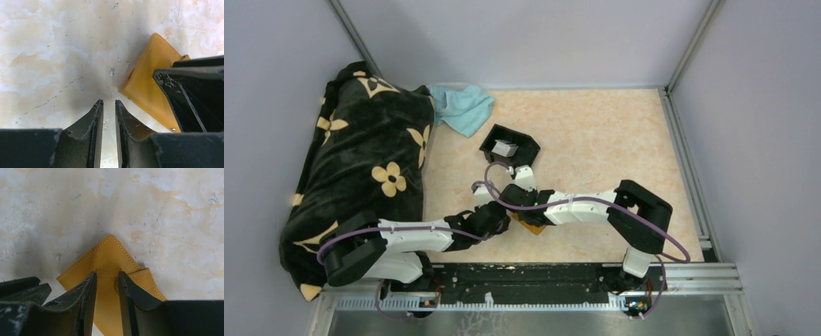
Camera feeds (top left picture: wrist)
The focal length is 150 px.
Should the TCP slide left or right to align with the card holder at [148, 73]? right
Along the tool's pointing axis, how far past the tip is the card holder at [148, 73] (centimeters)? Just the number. 2.9
